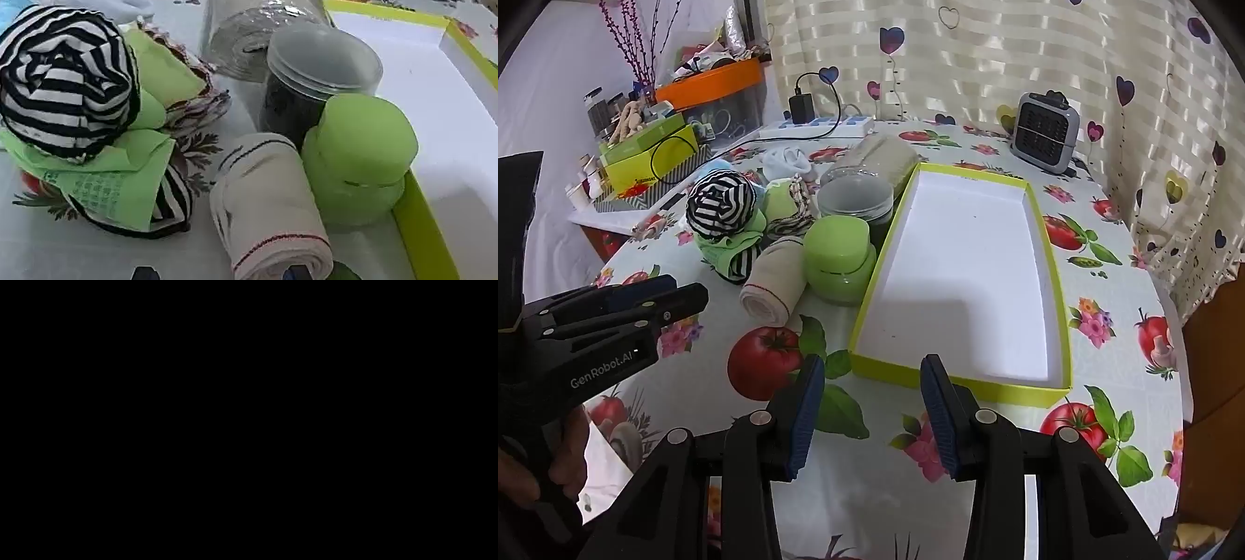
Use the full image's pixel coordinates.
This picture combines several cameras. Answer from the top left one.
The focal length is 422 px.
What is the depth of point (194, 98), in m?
0.25
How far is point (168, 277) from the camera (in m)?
0.20
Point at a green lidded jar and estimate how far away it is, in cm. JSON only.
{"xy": [355, 150], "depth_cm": 18.4}
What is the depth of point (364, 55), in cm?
23.8
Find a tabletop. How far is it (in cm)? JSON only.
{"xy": [55, 273], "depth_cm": 19.1}
